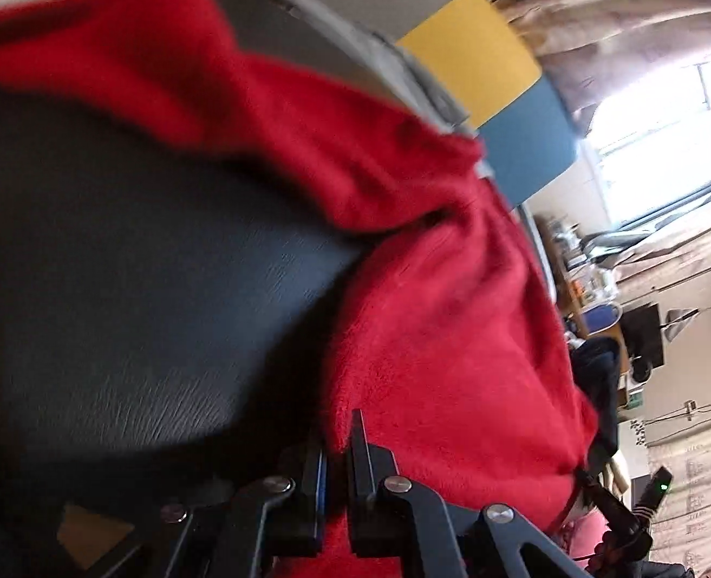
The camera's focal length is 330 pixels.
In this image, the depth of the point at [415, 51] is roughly 0.799 meters.
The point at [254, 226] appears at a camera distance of 0.160 meters.
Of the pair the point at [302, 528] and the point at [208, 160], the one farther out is the point at [208, 160].
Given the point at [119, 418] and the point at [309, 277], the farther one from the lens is the point at [309, 277].
